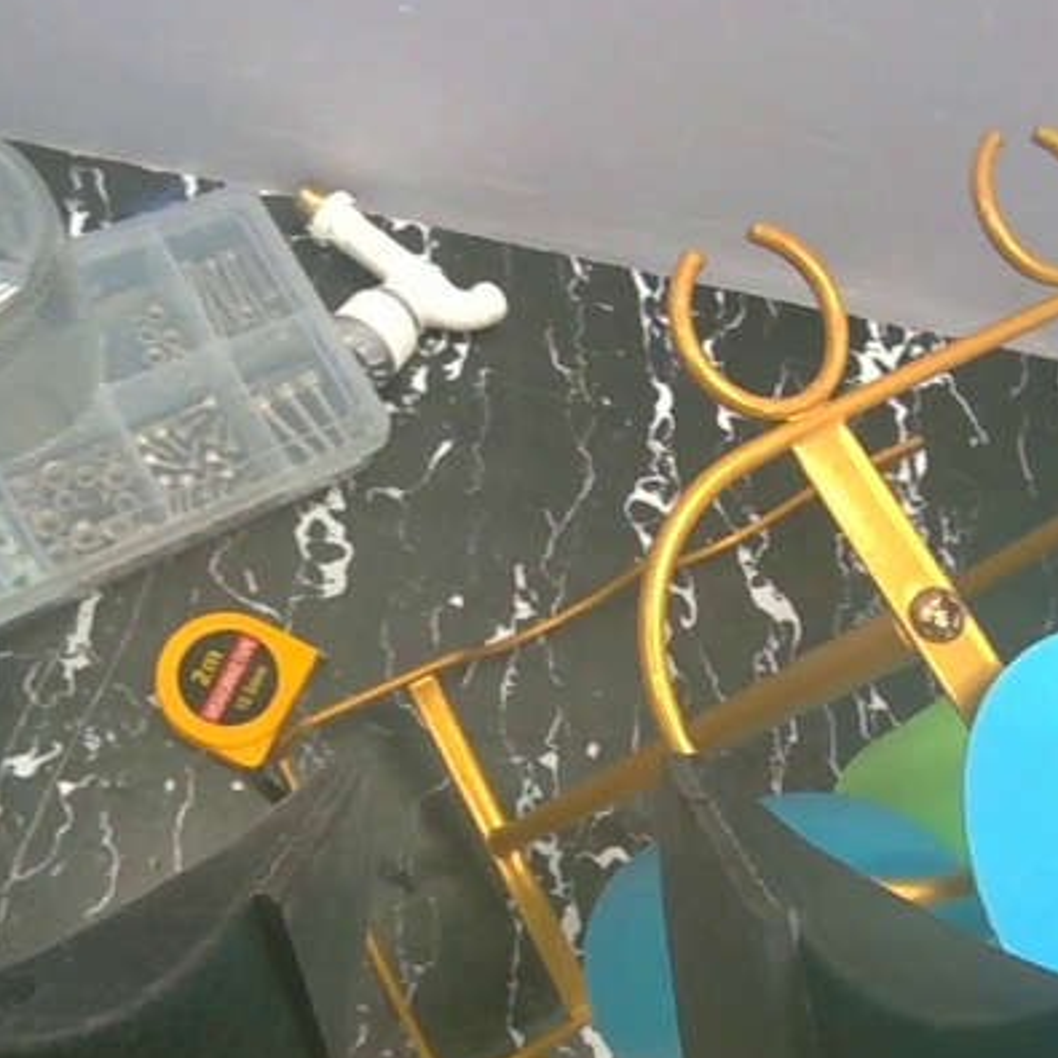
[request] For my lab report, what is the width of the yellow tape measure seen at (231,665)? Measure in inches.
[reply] 2.2 in
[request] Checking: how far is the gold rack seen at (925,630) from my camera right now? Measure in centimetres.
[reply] 19.0 cm
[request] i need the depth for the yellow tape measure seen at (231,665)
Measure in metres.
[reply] 0.472 m
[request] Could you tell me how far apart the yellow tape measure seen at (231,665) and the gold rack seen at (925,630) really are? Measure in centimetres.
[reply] 33.9 cm
